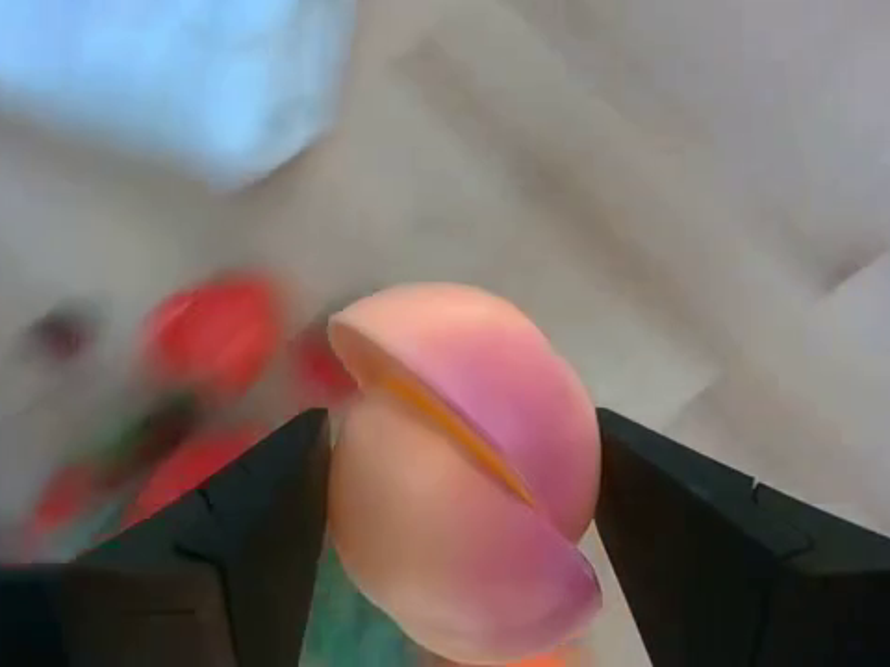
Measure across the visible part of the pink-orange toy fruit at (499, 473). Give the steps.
Real size ~ 4.2 cm
Edges: (332, 473), (597, 473)
Size in the image = 597 - 332 = 265 px
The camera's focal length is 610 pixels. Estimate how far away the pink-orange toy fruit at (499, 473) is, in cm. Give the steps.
Depth = focal length * real size / size in the image = 610 * 4.2 / 265 = 9.7 cm
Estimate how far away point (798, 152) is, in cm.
18.0
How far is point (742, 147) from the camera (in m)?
0.183
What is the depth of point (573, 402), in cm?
9.6
